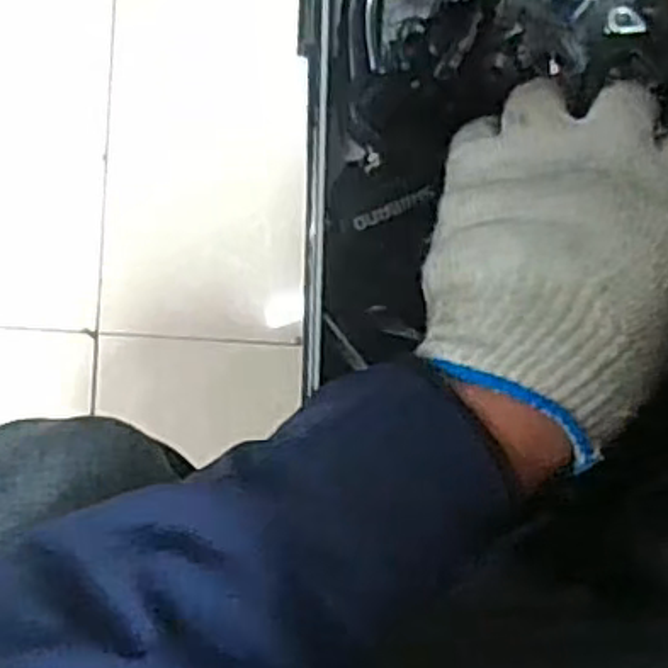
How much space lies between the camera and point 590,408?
0.320 meters

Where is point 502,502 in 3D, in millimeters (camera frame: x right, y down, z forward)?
(54, 54, 309)

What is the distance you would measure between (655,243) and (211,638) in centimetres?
19.5

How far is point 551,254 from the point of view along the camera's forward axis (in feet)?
1.080

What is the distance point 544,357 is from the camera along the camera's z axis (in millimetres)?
316

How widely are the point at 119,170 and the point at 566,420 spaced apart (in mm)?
459

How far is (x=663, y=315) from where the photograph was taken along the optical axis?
1.102ft

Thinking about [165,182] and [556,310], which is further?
[165,182]

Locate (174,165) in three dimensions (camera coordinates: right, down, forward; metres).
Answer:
(-0.114, -0.121, 0.689)

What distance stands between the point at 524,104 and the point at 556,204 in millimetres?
53

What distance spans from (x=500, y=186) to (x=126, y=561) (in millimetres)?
180

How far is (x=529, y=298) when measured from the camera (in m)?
0.327

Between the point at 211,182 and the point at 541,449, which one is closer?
the point at 541,449

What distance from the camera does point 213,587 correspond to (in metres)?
0.286

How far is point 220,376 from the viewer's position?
2.292ft

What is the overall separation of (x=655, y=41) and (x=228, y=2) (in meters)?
0.366

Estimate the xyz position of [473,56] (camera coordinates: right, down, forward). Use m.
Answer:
(0.059, -0.118, 0.401)

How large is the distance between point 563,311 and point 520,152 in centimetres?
6.9

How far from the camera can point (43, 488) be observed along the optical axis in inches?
13.92

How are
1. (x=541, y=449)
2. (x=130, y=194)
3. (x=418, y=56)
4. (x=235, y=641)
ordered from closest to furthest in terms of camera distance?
(x=235, y=641) → (x=541, y=449) → (x=418, y=56) → (x=130, y=194)

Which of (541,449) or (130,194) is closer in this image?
(541,449)

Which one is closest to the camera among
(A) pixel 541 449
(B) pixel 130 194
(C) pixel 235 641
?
(C) pixel 235 641

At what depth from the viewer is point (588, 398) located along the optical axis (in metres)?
0.319
